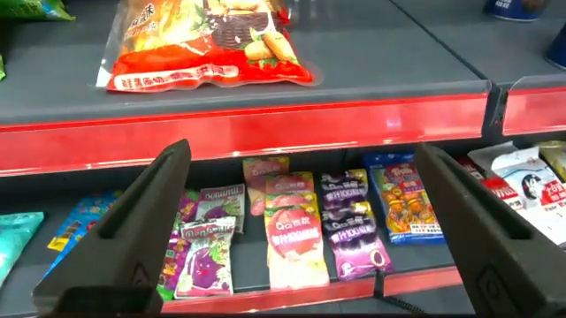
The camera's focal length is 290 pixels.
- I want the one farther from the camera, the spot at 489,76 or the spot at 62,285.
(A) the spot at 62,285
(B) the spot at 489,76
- (B)
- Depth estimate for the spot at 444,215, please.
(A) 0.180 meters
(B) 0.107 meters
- (B)
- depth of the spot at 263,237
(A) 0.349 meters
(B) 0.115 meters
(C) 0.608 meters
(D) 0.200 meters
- (C)
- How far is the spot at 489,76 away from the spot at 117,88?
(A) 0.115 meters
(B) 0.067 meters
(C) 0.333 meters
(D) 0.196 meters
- (C)
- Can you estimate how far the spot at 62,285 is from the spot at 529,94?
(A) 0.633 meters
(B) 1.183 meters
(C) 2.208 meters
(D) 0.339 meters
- (D)
